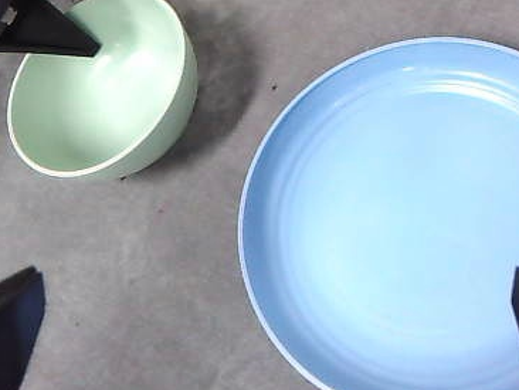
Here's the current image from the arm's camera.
sideways alignment to the blue plate at (438,163) = Right: 88 mm.
the bowl at (98,117) horizontal side vs hand = Left.
the bowl at (98,117) distance from viewpoint = 457 mm.
